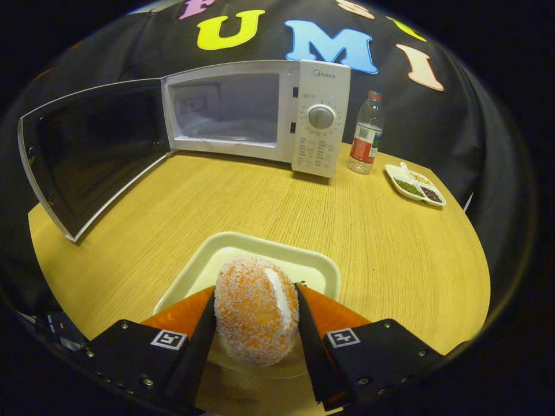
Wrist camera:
[request] Depth check: which is nearer the camera, the microwave located at 254,112 or the table located at 346,230? Reply in plain English.
[reply] I'd say the table.
[request] Find the distance between the food located at 256,309 and the camera. (in cm) Reply in plain English.
[reply] Maybe 9.2 centimetres.
[request] Estimate the camera's range to pixel 148,202. (in cm) Reply in plain English.
[reply] 25.1 centimetres or so.
